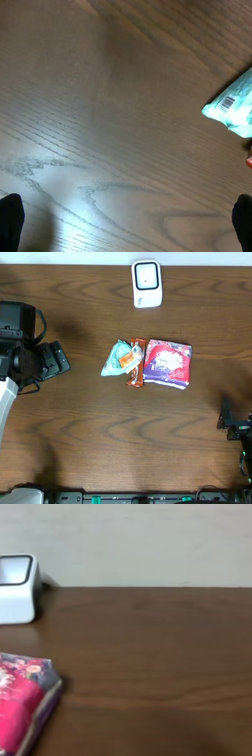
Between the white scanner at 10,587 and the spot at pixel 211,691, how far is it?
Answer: Straight line: 0.342 meters.
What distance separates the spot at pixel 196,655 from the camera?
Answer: Depth: 0.400 meters.
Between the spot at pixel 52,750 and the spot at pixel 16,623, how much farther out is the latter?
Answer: About 0.208 meters further away.
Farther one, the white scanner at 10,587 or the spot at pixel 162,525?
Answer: The spot at pixel 162,525 is further.
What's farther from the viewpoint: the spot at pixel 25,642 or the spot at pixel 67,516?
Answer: The more distant is the spot at pixel 67,516.
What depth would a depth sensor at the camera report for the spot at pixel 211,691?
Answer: It's roughly 0.338 meters from the lens.
